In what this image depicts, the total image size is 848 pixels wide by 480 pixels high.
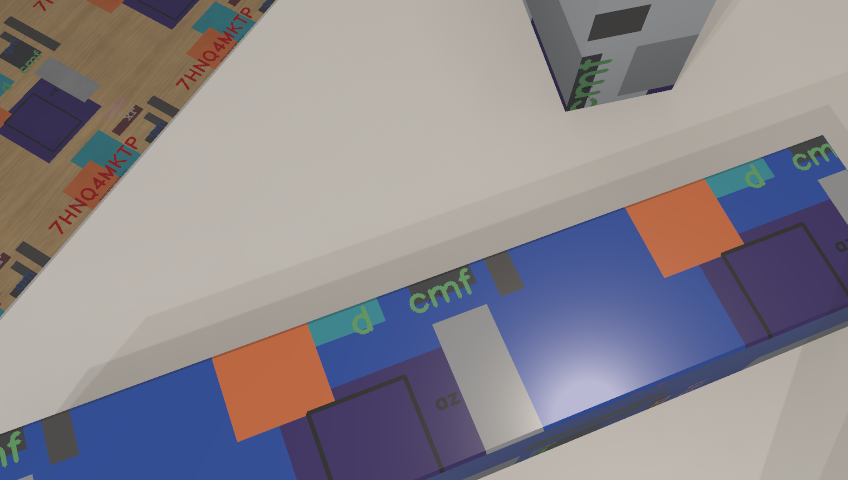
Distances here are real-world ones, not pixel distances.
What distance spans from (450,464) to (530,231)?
0.09m

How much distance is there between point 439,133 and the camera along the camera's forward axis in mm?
260

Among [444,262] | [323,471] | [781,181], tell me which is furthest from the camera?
[444,262]

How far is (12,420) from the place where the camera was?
0.721 feet

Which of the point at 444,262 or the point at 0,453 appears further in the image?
the point at 444,262

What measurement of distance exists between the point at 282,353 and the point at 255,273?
0.05 metres

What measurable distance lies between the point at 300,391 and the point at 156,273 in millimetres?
75

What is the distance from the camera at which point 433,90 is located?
26.6 centimetres

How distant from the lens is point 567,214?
0.817 ft

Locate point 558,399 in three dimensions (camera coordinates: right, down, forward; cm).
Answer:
(3.0, 3.6, 18.7)

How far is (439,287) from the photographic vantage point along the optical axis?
198 millimetres

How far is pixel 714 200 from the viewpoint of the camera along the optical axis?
0.686ft

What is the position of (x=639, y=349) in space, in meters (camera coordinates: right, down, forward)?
(0.049, 0.025, 0.192)

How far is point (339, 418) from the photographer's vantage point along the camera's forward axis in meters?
0.18

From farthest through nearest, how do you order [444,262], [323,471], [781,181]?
[444,262] → [781,181] → [323,471]

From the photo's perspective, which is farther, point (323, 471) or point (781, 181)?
point (781, 181)

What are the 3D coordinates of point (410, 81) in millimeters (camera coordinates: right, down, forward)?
(-4, -51, 268)

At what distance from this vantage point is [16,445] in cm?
18.0

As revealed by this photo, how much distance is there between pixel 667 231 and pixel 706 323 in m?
0.02

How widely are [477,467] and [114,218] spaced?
129 millimetres

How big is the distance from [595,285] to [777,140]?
0.10 metres

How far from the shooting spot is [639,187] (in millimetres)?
253
